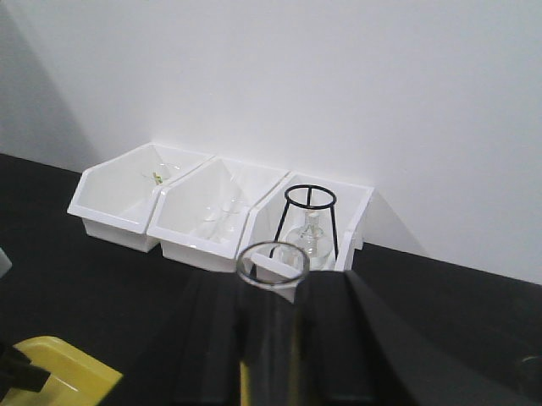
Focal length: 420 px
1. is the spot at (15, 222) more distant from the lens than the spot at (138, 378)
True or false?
true
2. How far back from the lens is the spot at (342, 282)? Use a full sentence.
Judging by eye, the spot at (342, 282) is 0.108 metres from the camera.
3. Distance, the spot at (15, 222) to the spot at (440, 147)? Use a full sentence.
The segment joining the spot at (15, 222) and the spot at (440, 147) has a length of 0.768 metres.
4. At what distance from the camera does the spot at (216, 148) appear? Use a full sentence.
The distance between the camera and the spot at (216, 148) comes out to 0.844 metres.
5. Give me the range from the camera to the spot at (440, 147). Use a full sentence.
The distance from the camera to the spot at (440, 147) is 0.679 metres.
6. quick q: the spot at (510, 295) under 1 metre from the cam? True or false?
true
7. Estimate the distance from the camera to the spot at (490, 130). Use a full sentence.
The camera is separated from the spot at (490, 130) by 0.643 metres.
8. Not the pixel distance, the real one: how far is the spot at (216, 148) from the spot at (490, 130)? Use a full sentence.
The actual distance between the spot at (216, 148) and the spot at (490, 130) is close to 0.489 metres.
